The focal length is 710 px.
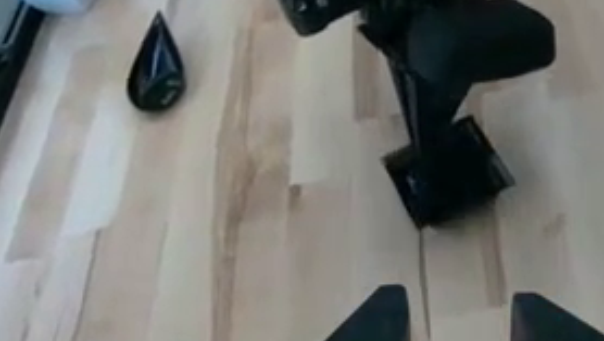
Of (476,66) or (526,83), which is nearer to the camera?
(476,66)

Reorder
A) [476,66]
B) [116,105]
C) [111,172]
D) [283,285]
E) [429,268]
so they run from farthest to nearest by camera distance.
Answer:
[116,105]
[111,172]
[283,285]
[429,268]
[476,66]

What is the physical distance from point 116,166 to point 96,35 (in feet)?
0.566

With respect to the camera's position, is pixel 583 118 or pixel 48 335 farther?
pixel 48 335

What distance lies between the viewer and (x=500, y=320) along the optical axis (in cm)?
35.6

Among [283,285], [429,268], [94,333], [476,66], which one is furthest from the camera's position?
[94,333]

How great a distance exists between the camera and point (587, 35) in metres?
0.450

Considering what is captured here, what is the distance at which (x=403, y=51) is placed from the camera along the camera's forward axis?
1.232 ft

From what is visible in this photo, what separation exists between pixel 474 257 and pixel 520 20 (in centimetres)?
13.7

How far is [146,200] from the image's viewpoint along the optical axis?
0.514 meters

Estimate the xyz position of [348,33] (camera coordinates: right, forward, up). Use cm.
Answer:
(3.7, 54.0, 10.4)

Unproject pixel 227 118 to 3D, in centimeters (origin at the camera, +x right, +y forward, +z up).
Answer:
(-5.3, 53.5, 3.8)

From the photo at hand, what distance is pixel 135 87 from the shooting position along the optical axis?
57.4 cm

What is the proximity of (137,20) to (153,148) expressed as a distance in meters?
0.165

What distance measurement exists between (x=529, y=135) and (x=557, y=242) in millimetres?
79

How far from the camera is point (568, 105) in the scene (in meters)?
0.422

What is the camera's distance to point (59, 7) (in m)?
0.698

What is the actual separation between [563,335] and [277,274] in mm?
355

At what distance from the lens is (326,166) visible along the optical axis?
46.9 cm

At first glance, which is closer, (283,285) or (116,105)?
(283,285)

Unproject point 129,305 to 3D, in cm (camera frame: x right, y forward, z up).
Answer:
(-10.8, 46.3, -8.6)

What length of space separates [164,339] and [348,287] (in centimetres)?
11.8

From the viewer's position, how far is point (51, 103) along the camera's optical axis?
2.067 ft
